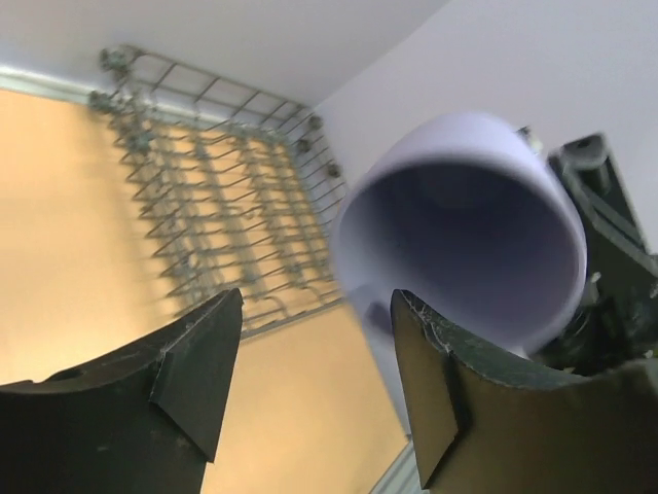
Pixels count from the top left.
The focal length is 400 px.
Tell me the distance between the camera and point (315, 85). Use cm.
82.9

Need the closer of point (104, 351) and point (368, 358) to the camera.
point (104, 351)

Give the depth of point (14, 254) relative to the camera. Use cm.
41.5

So which is further, point (123, 81) or point (526, 271)?
point (123, 81)

distance point (292, 355) and point (526, 271)
Use cm.
56.2

Tell me the distance between the camera and point (292, 355). Use cm.
67.4

I'd like to know the distance between point (368, 358) and point (14, 254). Use cm.
63.0

